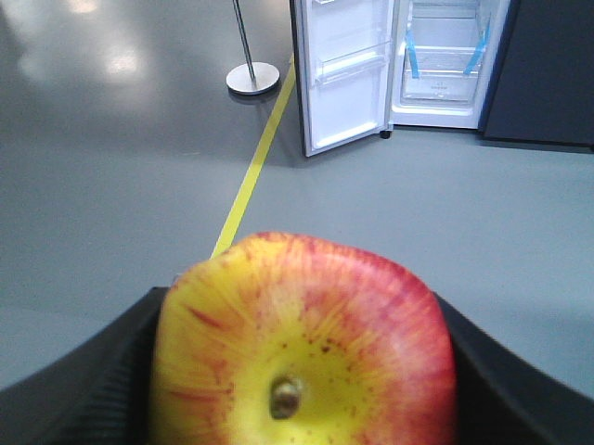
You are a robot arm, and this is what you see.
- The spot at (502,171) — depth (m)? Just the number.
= 1.74
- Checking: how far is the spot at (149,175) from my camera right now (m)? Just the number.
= 1.92
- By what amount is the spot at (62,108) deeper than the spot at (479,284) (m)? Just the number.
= 0.94
